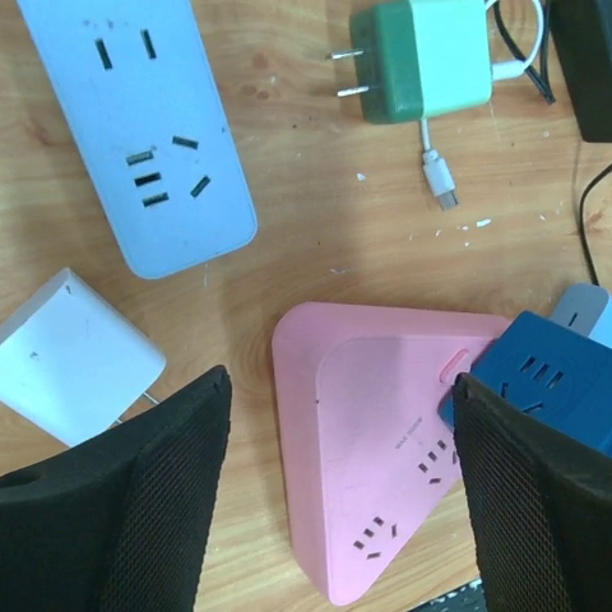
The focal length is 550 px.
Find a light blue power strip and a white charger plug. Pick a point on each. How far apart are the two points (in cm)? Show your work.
Light blue power strip: at (149, 128), depth ≈ 16.0 cm
White charger plug: at (64, 355), depth ≈ 16.5 cm
Gap across the image ≈ 7.2 cm
Depth gap = 16.5 − 16.0 = 0.5 cm
Distance = √(gap across the image² + depth gap²) = √(7.2² + 0.5²) = 7.2 cm
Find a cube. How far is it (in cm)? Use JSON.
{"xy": [570, 389], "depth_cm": 19.9}
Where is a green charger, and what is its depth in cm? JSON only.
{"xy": [423, 58], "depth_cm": 19.3}
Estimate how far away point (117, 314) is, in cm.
17.8
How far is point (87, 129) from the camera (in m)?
0.153
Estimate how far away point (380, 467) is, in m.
0.217
